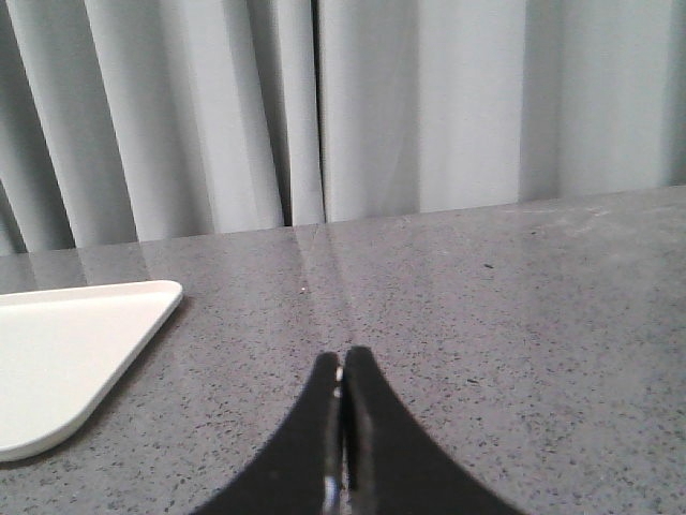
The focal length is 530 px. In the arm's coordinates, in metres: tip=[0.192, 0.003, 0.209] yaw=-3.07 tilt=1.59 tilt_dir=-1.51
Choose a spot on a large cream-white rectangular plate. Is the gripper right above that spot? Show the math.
Large cream-white rectangular plate: at (70, 340)
Going straight down, the gripper lands: below the image
Gap right in the image ≈ -0.234 m
Gap up in the image ≈ 0.264 m
Image right, in the arm's axes = (cos(yaw), sin(yaw)) = (cos(-3.07), sin(-3.07)) = (-0.997, -0.072)
Image up, in the arm's axes = (-sin(yaw), cos(yaw)) = (0.072, -0.997)
Move = gap right × image right + gap up × image up = -0.234 × (-0.997, -0.072) + 0.264 × (0.072, -0.997) = (0.252, -0.246) m
Target = tip + move = (0.192, 0.003) + (0.252, -0.246) = (0.444, -0.243) m
Length of the move = √(0.252² + (-0.246)²) = 0.352 m
Lined up (within 0.02 m)? 0.352 ≥ 0.02, so no
